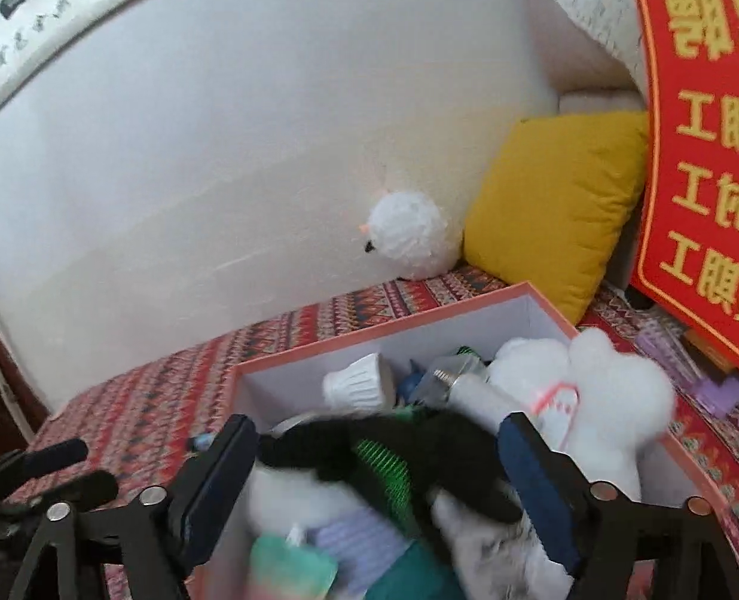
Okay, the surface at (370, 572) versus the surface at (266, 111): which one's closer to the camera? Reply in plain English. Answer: The surface at (370, 572), it seems.
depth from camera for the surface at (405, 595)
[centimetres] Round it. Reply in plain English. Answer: Close to 21 cm.
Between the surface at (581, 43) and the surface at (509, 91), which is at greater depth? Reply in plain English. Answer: The surface at (509, 91) is deeper.
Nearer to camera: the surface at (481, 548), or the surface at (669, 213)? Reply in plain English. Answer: Closer: the surface at (481, 548)
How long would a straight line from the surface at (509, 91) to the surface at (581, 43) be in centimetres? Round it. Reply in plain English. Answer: I'd say 24 cm.
